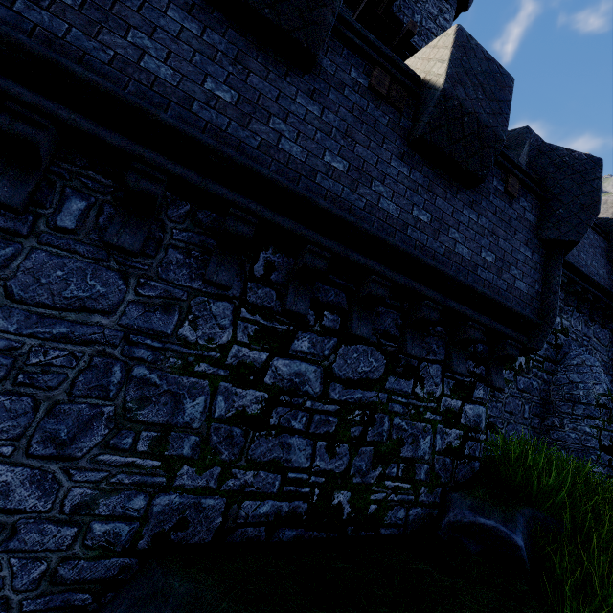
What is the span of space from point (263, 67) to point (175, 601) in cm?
536

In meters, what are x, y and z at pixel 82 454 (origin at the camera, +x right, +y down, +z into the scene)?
(-2.13, 1.41, 2.92)

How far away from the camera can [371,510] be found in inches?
166

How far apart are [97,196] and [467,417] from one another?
6.08 m

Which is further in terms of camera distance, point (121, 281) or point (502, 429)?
point (502, 429)

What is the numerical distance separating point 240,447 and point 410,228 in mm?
3610

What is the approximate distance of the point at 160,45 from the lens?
3.07 meters

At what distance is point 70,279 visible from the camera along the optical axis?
9.81ft

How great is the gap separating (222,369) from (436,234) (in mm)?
3540

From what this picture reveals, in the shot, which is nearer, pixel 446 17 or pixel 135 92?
pixel 135 92

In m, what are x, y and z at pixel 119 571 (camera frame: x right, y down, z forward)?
(-1.81, 2.56, 2.96)

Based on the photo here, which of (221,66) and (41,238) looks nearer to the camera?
(41,238)

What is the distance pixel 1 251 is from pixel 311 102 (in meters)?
3.63

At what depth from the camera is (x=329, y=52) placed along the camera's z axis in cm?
397

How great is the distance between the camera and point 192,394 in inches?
133

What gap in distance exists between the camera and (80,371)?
297 cm

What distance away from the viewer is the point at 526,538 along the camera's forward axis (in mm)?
3986

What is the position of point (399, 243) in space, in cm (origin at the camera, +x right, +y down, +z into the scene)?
(126, -85, 413)

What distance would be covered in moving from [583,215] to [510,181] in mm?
1557

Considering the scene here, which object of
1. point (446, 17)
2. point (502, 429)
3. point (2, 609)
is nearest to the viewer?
point (2, 609)

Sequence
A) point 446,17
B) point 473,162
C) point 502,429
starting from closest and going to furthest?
point 473,162 → point 502,429 → point 446,17

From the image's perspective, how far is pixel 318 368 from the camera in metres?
4.06

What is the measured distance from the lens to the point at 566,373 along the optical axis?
1096 centimetres
